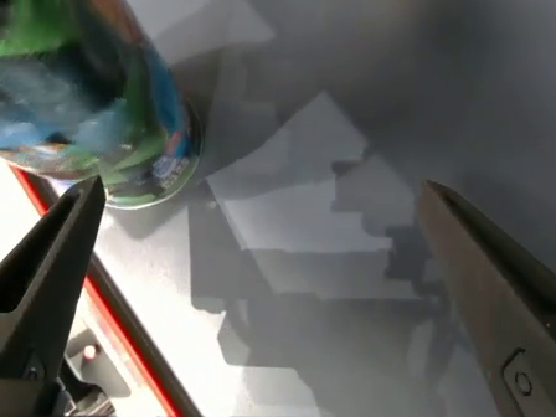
1. Checking: how far is the point at 24,122 from the point at 322,323? Report lengths in centimeters. Round it.
My estimate is 16cm.
2. What's the difference between how far the point at 226,185 is and how far the point at 24,122 is from the camera? Report lengths in centimeters. Round it.
13cm farther.
3. Camera-wise, the point at 299,391 or the point at 408,27, which is closer?
The point at 299,391 sits closer.
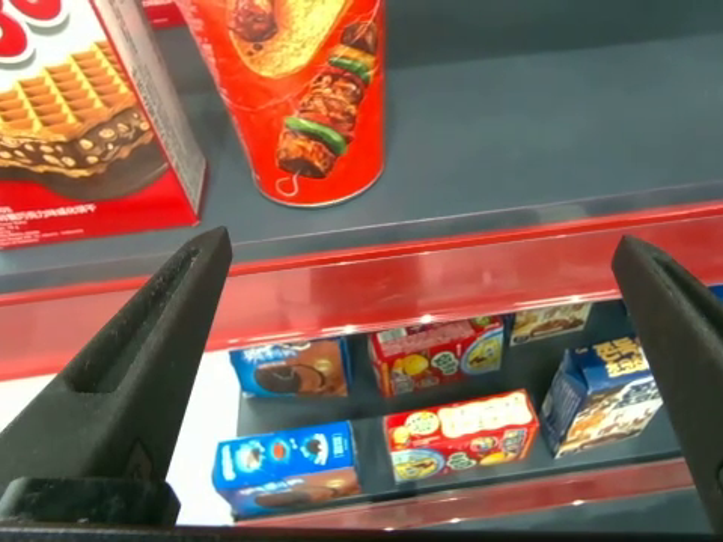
4. Checking: how far is the point at 85,283 from the point at 668,121? Report lengths in centimeters. Round it.
My estimate is 29cm.
5. What's the difference between how far the point at 291,369 is and how far the point at 85,283 is from the camera? Report lengths in centimeters. Round it.
34cm farther.
6. Camera-wise, the point at 668,121 or the point at 273,455, which is closer?
The point at 668,121 sits closer.
